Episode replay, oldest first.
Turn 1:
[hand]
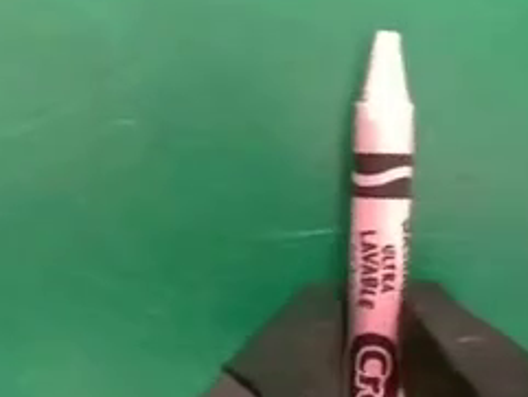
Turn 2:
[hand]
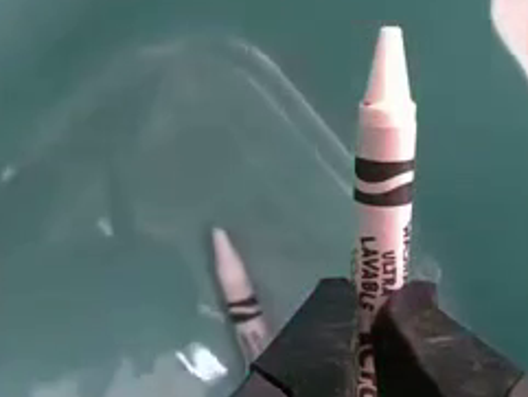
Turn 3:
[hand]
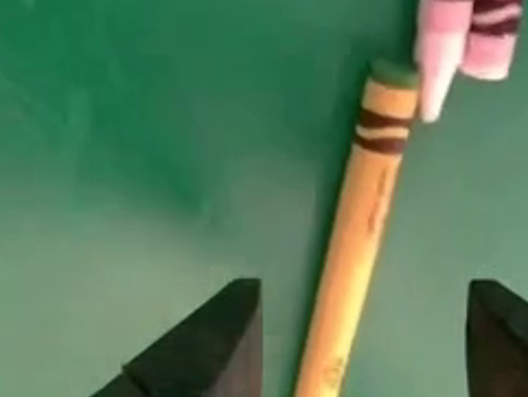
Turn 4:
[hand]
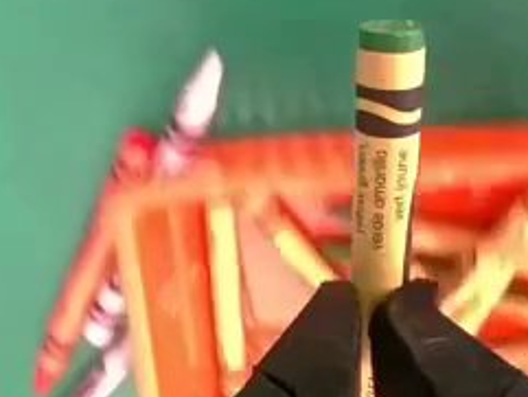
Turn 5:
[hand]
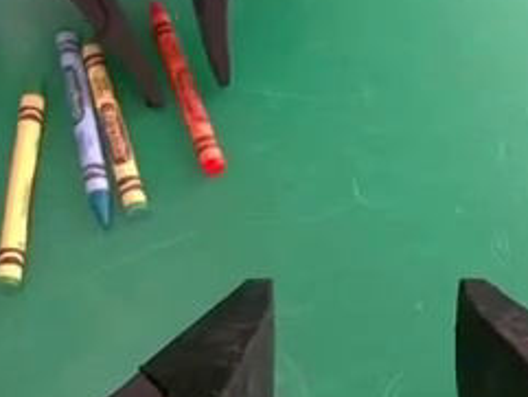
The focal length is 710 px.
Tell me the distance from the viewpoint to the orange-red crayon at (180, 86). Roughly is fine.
30 cm

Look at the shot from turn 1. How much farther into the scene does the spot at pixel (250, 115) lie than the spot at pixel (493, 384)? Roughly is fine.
4 cm

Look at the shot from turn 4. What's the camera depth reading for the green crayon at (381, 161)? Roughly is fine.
9 cm

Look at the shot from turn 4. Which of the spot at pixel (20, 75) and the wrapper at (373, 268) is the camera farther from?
the spot at pixel (20, 75)

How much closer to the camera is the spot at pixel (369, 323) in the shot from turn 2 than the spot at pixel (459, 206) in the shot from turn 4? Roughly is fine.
11 cm

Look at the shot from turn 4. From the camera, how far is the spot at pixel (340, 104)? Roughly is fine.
20 cm

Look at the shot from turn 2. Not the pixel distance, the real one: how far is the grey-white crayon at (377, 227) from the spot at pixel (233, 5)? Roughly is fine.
11 cm

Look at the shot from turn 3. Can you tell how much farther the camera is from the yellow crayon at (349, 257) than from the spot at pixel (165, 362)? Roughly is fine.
5 cm

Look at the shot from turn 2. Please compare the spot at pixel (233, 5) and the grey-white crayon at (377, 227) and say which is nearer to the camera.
the grey-white crayon at (377, 227)

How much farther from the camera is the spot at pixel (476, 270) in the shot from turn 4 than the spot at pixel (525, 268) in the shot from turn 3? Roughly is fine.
5 cm

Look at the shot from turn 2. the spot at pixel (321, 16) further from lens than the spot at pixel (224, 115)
no

